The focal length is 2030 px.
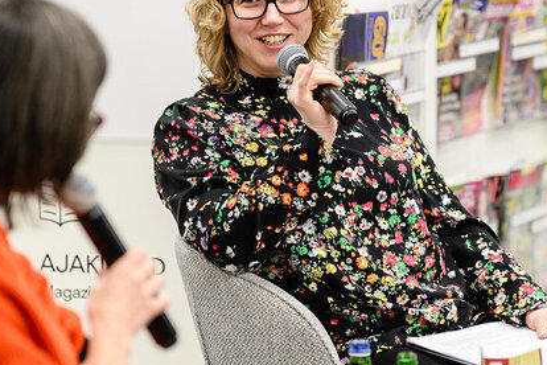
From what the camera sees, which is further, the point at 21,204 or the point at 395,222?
the point at 395,222

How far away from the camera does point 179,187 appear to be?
395 cm

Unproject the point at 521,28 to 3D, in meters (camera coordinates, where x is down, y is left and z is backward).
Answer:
(-0.49, -0.78, -6.44)

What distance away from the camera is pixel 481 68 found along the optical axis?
6134 millimetres

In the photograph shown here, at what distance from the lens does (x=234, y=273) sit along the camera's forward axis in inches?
152

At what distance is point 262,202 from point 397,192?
1.48 feet

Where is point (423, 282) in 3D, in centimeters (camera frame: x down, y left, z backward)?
(20, -30, -410)

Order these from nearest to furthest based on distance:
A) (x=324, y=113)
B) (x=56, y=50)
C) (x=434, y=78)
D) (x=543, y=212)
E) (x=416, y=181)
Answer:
(x=56, y=50) → (x=324, y=113) → (x=416, y=181) → (x=434, y=78) → (x=543, y=212)

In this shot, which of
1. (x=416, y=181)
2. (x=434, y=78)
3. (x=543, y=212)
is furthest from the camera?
(x=543, y=212)

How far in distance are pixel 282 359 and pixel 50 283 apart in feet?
4.28

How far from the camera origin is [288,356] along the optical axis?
3809 millimetres

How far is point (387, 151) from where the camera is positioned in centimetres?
415

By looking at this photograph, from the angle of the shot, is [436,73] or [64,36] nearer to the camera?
[64,36]

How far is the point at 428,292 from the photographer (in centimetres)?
404

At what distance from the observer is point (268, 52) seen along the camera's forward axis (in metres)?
4.19

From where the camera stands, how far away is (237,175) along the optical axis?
3.96m

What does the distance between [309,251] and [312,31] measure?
0.74 metres

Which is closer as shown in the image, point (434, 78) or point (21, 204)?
point (21, 204)

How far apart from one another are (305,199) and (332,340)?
30cm

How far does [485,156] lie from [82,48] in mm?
4036

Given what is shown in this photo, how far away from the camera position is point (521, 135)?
21.9 ft

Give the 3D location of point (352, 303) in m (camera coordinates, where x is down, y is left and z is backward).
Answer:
(0.24, -0.15, -3.97)

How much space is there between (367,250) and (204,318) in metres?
0.35
